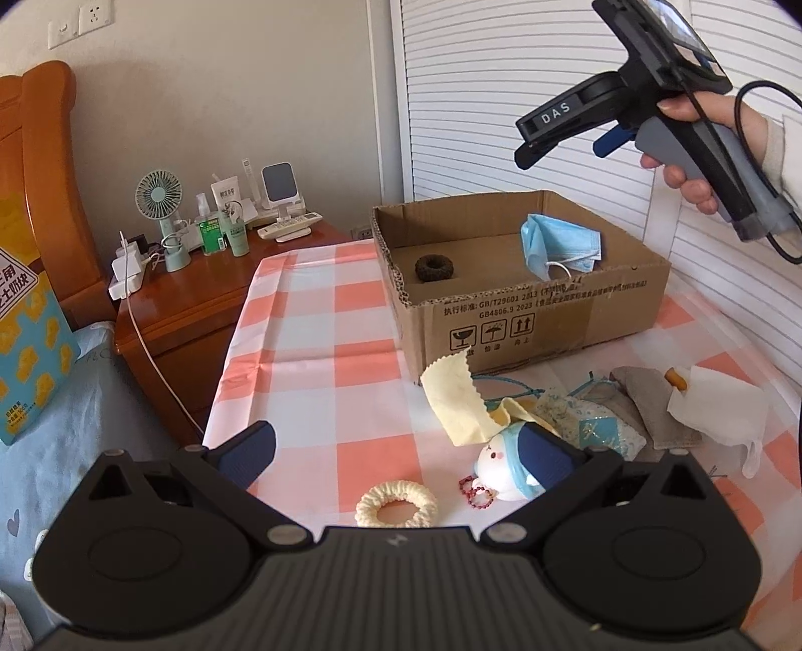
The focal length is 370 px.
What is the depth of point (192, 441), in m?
0.64
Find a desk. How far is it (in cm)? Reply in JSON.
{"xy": [311, 320], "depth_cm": 37.9}
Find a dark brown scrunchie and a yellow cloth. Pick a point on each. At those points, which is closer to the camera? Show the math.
Dark brown scrunchie: at (434, 267), depth ≈ 41.2 cm
Yellow cloth: at (454, 401), depth ≈ 21.4 cm
Compare the depths: 21.4 < 41.2
Closer: yellow cloth
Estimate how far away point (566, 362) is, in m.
0.30
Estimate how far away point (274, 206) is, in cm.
69.8
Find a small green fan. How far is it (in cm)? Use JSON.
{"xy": [159, 200], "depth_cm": 60.0}
